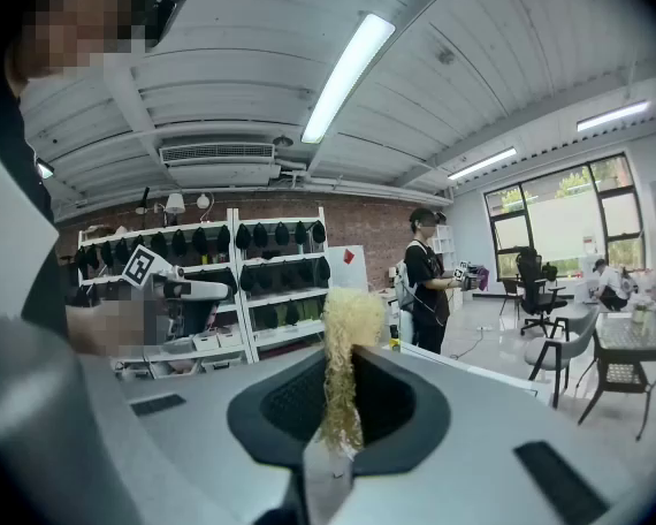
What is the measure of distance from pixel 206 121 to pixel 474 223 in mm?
5072

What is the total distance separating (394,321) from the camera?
2395 mm

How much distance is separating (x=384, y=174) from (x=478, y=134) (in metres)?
1.695

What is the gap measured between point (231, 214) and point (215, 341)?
1294 millimetres

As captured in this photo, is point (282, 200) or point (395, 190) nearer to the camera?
point (282, 200)

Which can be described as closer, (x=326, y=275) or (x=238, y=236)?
(x=238, y=236)

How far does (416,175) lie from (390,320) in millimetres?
2533

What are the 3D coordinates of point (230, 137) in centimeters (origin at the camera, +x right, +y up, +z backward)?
(-113.5, 141.0, -160.4)

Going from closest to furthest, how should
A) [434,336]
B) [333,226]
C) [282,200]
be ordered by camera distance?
[434,336]
[282,200]
[333,226]

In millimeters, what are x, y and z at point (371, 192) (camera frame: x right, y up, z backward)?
(720, 1184, -2759)

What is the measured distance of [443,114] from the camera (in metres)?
1.390

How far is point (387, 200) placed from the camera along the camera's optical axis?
318.1cm

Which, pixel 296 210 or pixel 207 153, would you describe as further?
pixel 296 210

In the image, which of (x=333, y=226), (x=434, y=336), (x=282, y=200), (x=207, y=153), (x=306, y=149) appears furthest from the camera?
(x=333, y=226)

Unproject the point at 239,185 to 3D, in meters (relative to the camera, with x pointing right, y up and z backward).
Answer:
(-1.204, 1.026, -2.128)

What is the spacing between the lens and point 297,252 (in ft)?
7.920

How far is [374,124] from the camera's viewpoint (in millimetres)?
1678

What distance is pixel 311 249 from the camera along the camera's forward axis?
2.520 metres

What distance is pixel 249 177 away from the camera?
199.2 centimetres

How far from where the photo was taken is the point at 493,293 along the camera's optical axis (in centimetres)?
287.6

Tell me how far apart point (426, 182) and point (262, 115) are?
11.083ft

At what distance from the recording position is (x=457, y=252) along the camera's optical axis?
11.994 ft

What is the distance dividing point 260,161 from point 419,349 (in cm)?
228.9
